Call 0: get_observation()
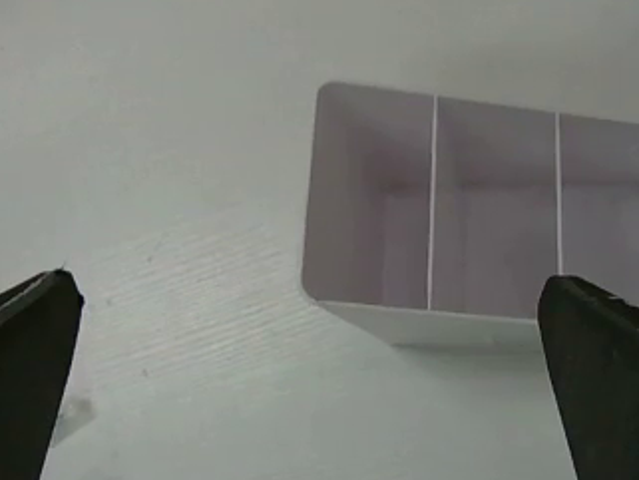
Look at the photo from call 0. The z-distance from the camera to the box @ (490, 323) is 315 millimeters.
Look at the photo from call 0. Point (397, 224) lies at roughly 436 millimeters from the camera.
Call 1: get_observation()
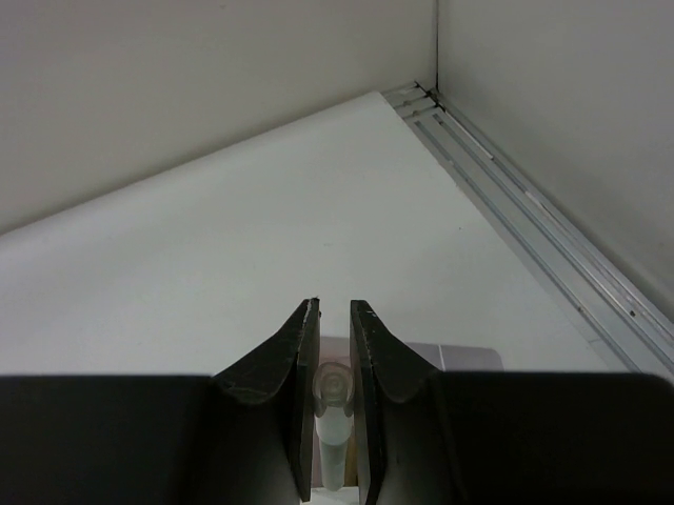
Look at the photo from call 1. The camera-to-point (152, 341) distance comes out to 449 millimeters.
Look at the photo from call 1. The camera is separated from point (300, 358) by 92 millimeters.
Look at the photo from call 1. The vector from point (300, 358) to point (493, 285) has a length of 374 millimeters.
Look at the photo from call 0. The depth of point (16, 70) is 546 millimeters.
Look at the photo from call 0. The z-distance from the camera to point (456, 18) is 463 millimeters.
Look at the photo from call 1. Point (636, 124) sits 389 millimeters from the camera.
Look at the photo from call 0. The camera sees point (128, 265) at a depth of 480 millimeters.
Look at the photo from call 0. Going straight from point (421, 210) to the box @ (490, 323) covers 129 millimeters.
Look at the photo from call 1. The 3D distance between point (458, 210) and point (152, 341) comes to 375 millimeters.
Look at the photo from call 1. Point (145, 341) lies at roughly 450 millimeters from the camera.
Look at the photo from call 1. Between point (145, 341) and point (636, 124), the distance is 542 millimeters.
